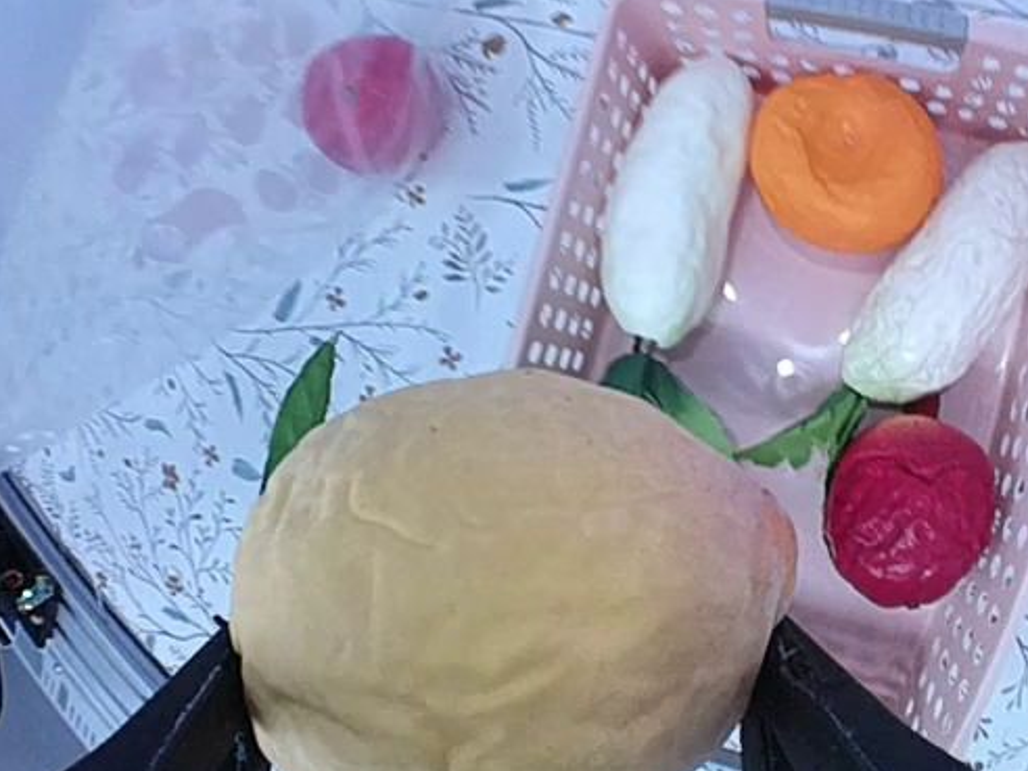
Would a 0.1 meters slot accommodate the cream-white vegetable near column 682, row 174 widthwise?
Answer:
yes
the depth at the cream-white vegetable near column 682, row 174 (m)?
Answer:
It's 0.274 meters away.
